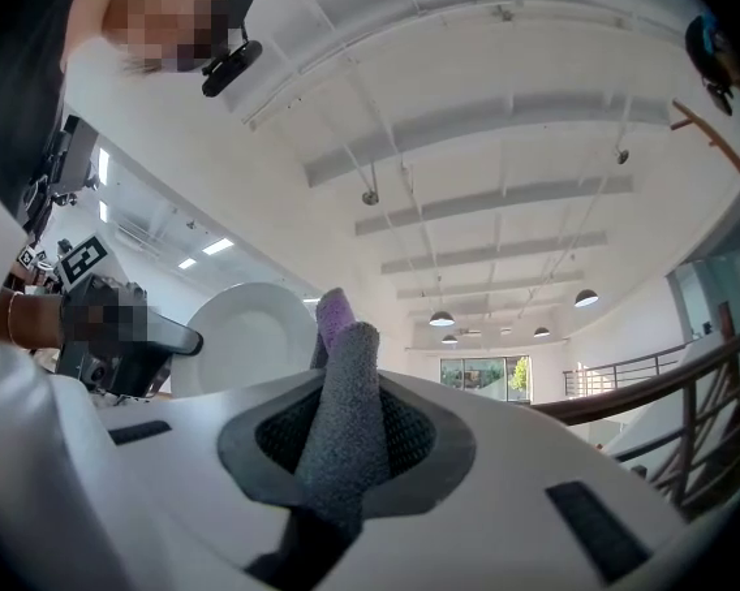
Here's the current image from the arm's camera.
The Euclidean distance from the plate near (253, 333) to the point at (511, 272) measures 6.10 m.
The range from the camera to the plate near (253, 333) is 0.17 m.
Between the point at (356, 206) and the point at (288, 158), the one that comes first in depth is the point at (288, 158).
The point at (400, 108) lies at roughly 1.70 m from the camera.
The point at (511, 272) lies at roughly 4.78 m from the camera.
Of the point at (464, 296) and the point at (314, 173), the more remote from the camera is the point at (464, 296).
The point at (513, 247) lies at roughly 3.93 m from the camera.
